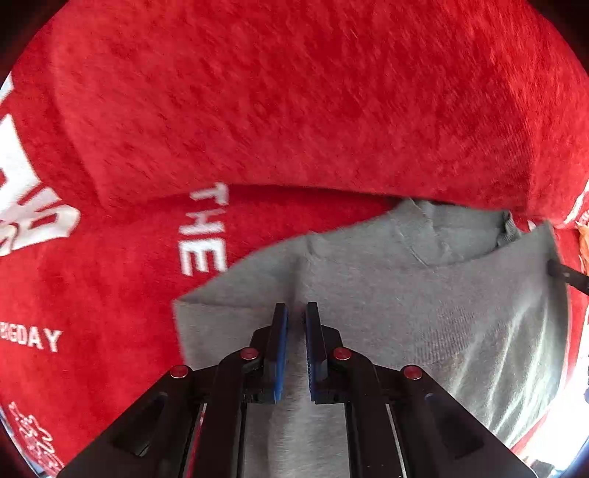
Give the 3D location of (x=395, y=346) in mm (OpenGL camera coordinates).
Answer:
(68, -66, -135)

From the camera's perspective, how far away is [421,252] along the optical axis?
0.158 m

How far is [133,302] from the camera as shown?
133 millimetres

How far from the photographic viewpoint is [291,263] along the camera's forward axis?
139 millimetres

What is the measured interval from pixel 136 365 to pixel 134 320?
1.38 inches

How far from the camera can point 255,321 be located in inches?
4.90

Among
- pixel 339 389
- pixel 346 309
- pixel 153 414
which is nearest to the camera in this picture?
pixel 153 414

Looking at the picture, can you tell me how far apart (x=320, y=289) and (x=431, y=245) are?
0.332ft

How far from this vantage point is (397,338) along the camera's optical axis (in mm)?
138

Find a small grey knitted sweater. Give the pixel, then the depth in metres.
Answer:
[423,294], 0.149 metres

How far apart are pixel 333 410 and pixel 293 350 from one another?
0.184ft

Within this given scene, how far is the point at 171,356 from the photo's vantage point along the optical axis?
127 mm

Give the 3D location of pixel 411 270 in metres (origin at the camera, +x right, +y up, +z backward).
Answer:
(0.086, -0.015, -0.153)

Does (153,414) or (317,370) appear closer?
(153,414)

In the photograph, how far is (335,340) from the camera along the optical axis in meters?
0.093

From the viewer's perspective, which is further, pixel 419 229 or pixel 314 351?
pixel 419 229

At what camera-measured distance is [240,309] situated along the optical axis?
0.416 feet

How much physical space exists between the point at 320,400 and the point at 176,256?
0.134 metres

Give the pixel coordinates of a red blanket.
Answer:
[295, 110]
